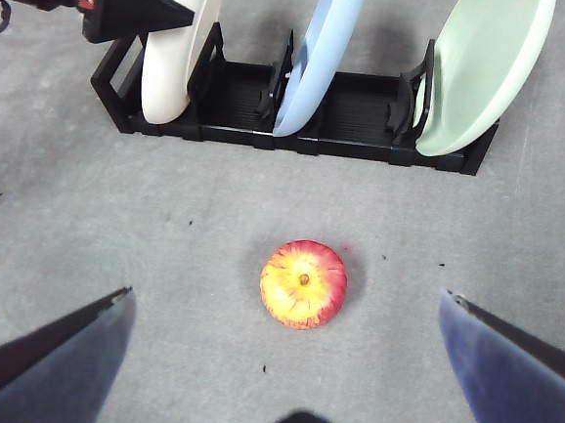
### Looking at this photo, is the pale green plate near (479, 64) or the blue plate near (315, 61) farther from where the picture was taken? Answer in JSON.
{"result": "pale green plate"}

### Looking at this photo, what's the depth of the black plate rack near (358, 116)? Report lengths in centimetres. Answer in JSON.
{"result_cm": 50.2}

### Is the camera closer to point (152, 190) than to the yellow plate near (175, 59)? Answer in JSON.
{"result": false}

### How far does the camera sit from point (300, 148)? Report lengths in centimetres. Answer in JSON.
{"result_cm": 48.1}

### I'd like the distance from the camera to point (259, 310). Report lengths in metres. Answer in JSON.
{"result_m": 0.400}

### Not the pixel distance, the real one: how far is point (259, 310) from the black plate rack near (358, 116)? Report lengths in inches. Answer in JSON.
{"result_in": 9.7}

